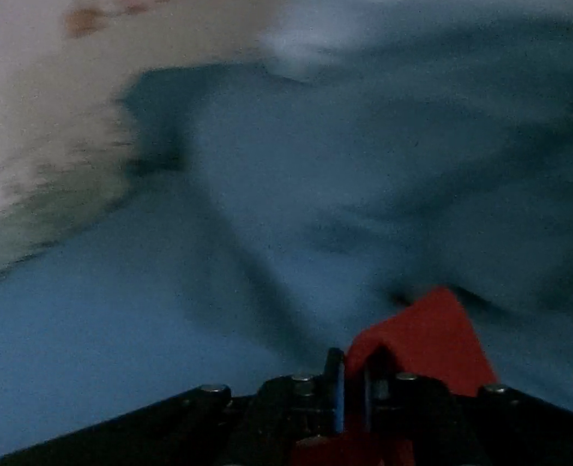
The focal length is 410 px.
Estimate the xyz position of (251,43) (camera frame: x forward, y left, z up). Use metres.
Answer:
(1.367, 0.148, 0.684)

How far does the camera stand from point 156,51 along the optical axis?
1296mm

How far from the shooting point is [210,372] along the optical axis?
1.386 ft

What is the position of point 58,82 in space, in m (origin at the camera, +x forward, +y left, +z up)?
(1.222, 0.824, 0.548)

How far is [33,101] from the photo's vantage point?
1.203 meters

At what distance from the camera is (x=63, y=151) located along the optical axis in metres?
1.248

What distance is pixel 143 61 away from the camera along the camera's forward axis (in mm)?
1289

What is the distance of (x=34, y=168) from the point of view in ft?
4.018

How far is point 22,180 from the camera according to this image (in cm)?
121.6

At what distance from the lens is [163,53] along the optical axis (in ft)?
4.273

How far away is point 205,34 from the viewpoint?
4.369ft
